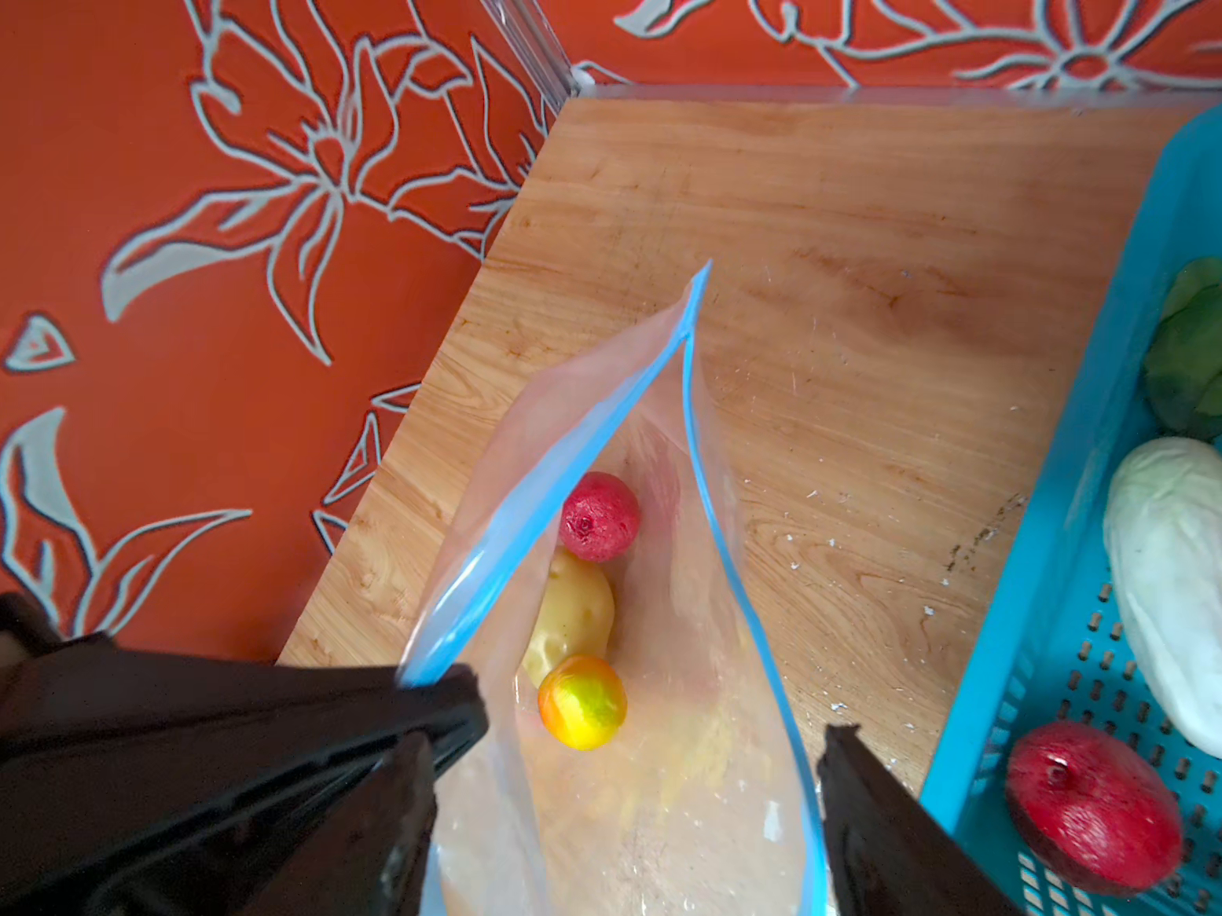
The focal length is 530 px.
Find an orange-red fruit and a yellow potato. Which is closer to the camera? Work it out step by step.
Orange-red fruit: pixel (584, 703), depth ≈ 30.7 cm
Yellow potato: pixel (574, 613), depth ≈ 36.7 cm
Compare the depths: 30.7 < 36.7
Answer: orange-red fruit
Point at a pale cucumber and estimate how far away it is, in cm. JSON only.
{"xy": [1190, 595], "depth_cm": 22.7}
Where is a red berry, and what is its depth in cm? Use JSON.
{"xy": [599, 518], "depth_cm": 37.4}
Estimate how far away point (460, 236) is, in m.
0.626
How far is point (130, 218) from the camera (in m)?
0.406
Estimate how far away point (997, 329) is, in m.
0.339
